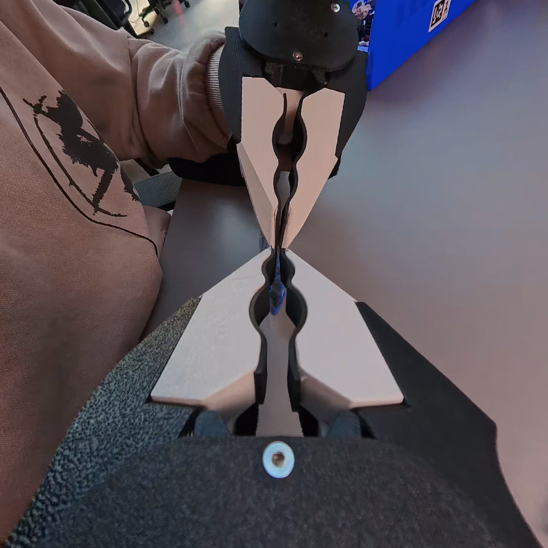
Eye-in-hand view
d(the surface at (540,157), the surface at (297,180)) - 0.24 meters
the surface at (522,52)/the surface at (297,180) closer to camera - the surface at (297,180)
the surface at (133,361) camera range - 0.07 meters
